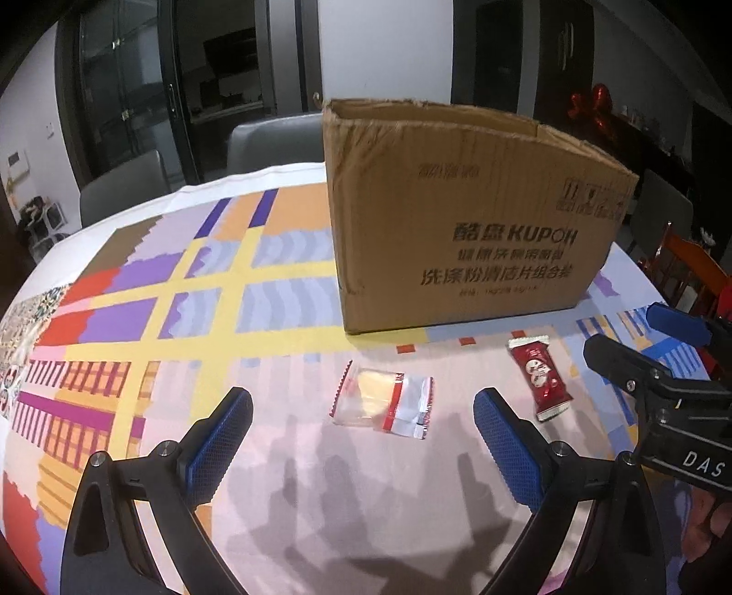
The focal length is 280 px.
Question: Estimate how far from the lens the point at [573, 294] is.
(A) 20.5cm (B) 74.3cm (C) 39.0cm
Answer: (A)

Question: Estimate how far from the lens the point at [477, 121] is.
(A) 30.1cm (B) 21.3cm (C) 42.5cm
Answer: (B)

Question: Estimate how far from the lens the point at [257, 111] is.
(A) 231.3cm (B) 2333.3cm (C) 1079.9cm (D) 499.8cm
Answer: (A)

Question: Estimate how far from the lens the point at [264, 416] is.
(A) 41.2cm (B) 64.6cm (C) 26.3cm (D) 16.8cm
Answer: (D)

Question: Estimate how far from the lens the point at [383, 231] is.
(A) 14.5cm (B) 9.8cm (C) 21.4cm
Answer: (A)

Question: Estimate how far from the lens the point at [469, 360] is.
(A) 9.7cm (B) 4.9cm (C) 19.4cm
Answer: (C)

